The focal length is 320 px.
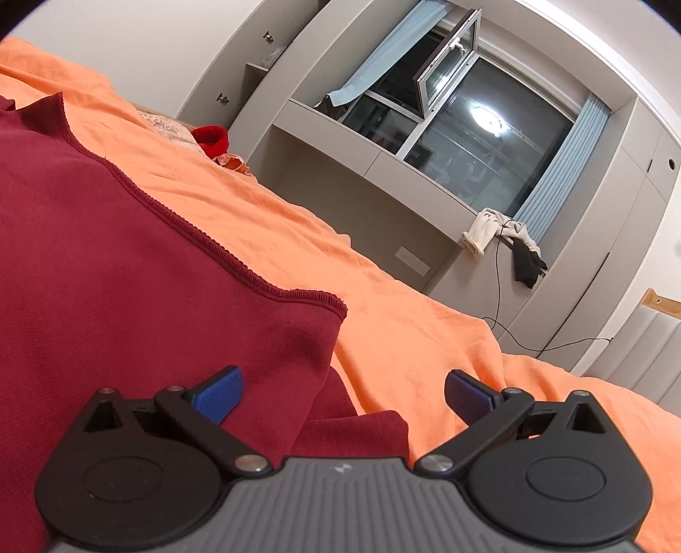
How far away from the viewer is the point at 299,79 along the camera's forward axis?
1602 millimetres

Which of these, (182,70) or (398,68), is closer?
(182,70)

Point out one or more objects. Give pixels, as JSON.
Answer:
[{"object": "grey built-in window alcove", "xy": [383, 170]}]

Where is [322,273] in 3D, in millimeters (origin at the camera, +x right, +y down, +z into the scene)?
(-26, -29, 368)

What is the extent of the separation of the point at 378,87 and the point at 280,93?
922mm

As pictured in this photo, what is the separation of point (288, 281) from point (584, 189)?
2.121m

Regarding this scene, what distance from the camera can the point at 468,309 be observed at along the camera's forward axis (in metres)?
1.616

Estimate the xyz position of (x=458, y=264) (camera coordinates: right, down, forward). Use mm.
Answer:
(607, -183, 1595)

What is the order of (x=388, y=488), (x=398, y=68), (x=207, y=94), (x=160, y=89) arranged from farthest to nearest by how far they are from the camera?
(x=398, y=68), (x=207, y=94), (x=160, y=89), (x=388, y=488)

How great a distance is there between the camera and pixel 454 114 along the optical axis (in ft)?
7.071

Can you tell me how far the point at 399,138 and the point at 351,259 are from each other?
212.1 cm

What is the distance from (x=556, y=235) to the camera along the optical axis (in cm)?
161.2

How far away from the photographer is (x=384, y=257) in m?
2.200

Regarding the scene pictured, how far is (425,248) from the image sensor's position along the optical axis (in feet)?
6.976

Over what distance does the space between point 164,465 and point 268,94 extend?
2.134m

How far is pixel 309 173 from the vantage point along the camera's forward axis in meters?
2.194

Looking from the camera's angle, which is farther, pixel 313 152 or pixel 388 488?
pixel 313 152

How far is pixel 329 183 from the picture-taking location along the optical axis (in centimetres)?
217.7
